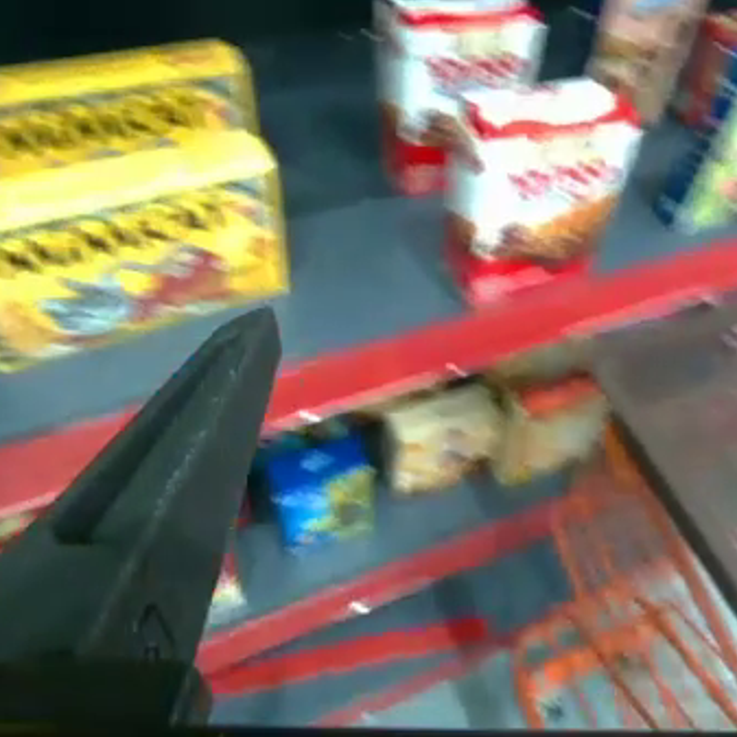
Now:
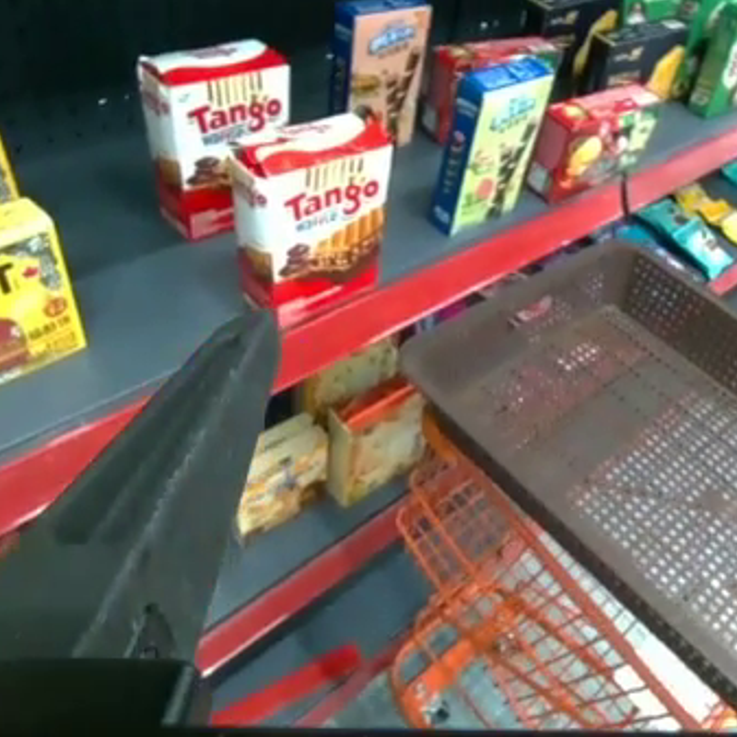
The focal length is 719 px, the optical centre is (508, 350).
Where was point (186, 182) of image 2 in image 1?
[409, 134]
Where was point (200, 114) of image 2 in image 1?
[433, 62]
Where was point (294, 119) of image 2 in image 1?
[537, 81]
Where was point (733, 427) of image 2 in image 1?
out of view
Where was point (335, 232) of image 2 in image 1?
[557, 216]
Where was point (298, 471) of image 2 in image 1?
[466, 444]
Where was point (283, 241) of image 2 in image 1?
[496, 217]
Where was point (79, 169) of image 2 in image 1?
[317, 107]
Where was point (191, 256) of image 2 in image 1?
[405, 212]
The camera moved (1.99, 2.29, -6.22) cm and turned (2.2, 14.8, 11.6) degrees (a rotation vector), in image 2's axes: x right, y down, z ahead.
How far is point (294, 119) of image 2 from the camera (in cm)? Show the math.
In image 1: (537, 81)
Lens distortion: small
Corrected for the turn = (537, 81) rotated by (-2.2, -14.8, -11.6) degrees = (297, 122)
Shift in x = 297 - 294 = 3 px, too small to triangulate
Estimated depth: about 75.2 cm
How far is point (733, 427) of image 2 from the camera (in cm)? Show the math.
In image 1: out of view, so can't triangulate
Estimated depth: about 76.8 cm
